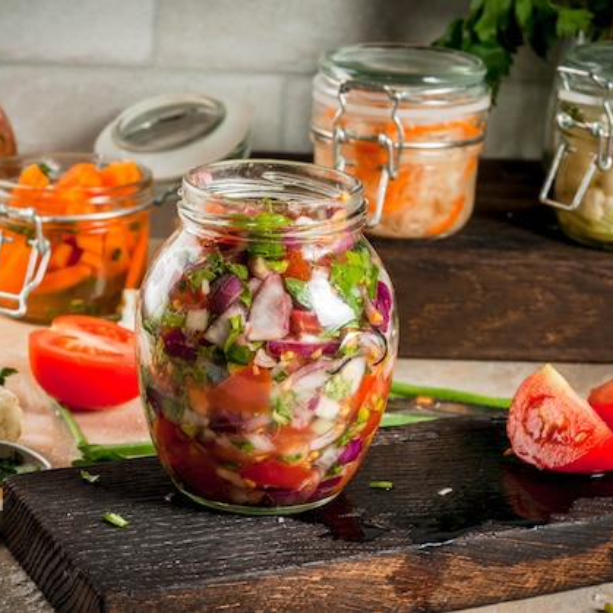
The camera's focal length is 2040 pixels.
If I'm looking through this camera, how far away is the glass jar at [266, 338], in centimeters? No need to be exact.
About 80 centimeters

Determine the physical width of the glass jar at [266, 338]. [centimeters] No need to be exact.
About 10 centimeters

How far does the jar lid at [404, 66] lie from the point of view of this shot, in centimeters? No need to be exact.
About 106 centimeters

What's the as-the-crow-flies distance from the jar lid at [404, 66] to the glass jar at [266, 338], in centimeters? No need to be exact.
About 30 centimeters

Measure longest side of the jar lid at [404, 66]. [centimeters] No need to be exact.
About 8 centimeters

